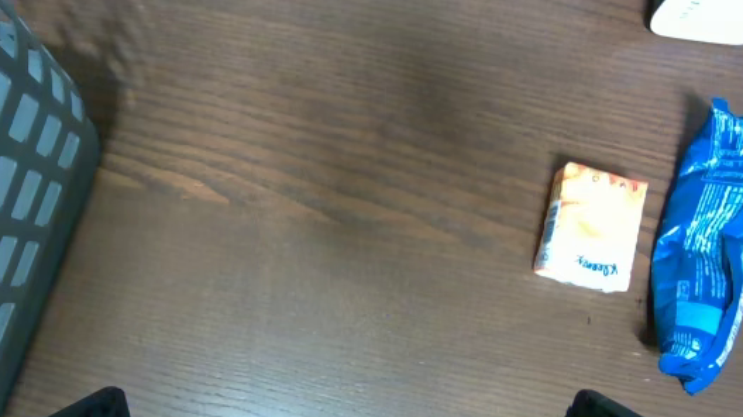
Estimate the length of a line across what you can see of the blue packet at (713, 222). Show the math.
True span ≈ 17.4 cm
Opposite edges: (675, 375), (740, 117)
Span in pixels = √((740 − 675)² + (375 − 117)²) = 266 px
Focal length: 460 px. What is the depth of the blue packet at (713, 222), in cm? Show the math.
Depth = focal length × true span / span in pixels = 460 × 17.4 / 266 = 30.1 cm
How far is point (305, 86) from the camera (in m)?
0.338
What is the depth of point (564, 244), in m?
0.293
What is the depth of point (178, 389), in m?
0.306
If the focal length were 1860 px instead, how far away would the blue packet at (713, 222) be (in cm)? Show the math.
Depth = focal length × true span / span in pixels = 1860 × 17.4 / 266 = 121.7 cm
